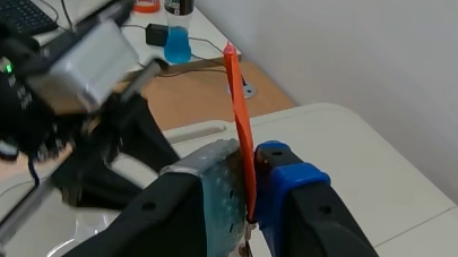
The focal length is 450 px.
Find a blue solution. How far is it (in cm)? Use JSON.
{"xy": [176, 49], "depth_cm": 111.8}
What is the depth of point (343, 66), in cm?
91.6
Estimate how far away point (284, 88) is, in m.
1.118
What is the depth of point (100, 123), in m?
0.289
